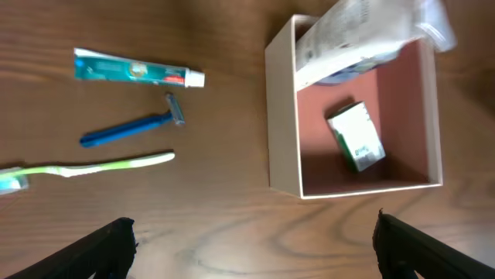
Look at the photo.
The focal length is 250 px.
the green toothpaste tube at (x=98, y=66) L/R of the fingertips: Left.
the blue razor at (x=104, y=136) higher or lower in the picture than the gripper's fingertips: Higher.
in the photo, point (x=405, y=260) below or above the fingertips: Below.
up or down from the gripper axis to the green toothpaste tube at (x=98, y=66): Up.
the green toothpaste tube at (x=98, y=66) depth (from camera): 0.282 m.
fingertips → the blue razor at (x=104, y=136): 0.252 m.
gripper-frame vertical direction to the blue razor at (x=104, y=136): Down.
